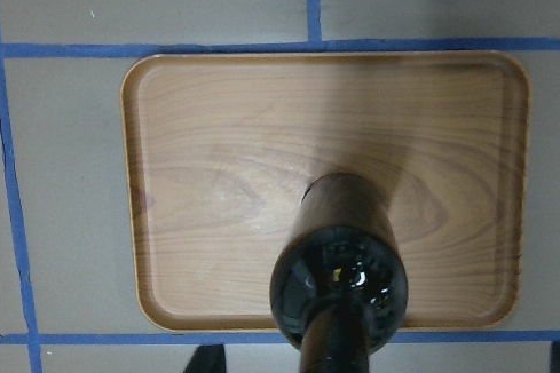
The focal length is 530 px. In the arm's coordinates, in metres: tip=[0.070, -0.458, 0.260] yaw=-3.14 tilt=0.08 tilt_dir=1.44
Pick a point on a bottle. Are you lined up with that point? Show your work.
Bottle: at (338, 293)
Spot straight below the gripper: (369, 238)
Offset right in the picture ≈ -0.016 m
Offset up in the picture ≈ -0.019 m
Picture right, in the arm's axes = (cos(yaw), sin(yaw)) = (cos(-3.14), sin(-3.14)) = (-1.000, -0.002)
Picture up, in the arm's axes = (-sin(yaw), cos(yaw)) = (0.002, -1.000)
Move = offset right × picture right + offset up × picture up = -0.016 × (-1.000, -0.002) + (-0.019) × (0.002, -1.000) = (0.016, 0.019) m
Target = tip + move = (0.070, -0.458) + (0.016, 0.019) = (0.086, -0.439) m
Length of the move = √(0.016² + 0.019²) = 0.025 m
Lined up (within 0.02 m)? 0.025 ≥ 0.02, so no
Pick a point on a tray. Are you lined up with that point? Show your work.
Tray: at (229, 134)
Spot straight below the gripper: (369, 238)
Offset right in the picture ≈ -0.103 m
Offset up in the picture ≈ 0.035 m
Picture right, in the arm's axes = (cos(yaw), sin(yaw)) = (cos(-3.14), sin(-3.14)) = (-1.000, -0.002)
Picture up, in the arm's axes = (-sin(yaw), cos(yaw)) = (0.002, -1.000)
Move = offset right × picture right + offset up × picture up = -0.103 × (-1.000, -0.002) + 0.035 × (0.002, -1.000) = (0.103, -0.035) m
Target = tip + move = (0.070, -0.458) + (0.103, -0.035) = (0.173, -0.493) m
Length of the move = √(0.103² + (-0.035)²) = 0.109 m
Lined up (within 0.02 m)? 0.109 ≥ 0.02, so no
